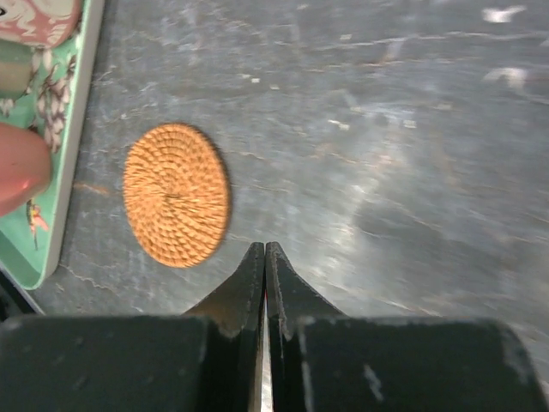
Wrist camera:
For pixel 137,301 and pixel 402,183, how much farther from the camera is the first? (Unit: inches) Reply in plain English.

Pixel 137,301 is 4.6 in farther back.

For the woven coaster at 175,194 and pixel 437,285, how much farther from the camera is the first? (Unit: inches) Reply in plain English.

The woven coaster at 175,194 is 3.0 in farther back.

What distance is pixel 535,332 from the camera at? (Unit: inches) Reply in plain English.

It's 5.9 in away.

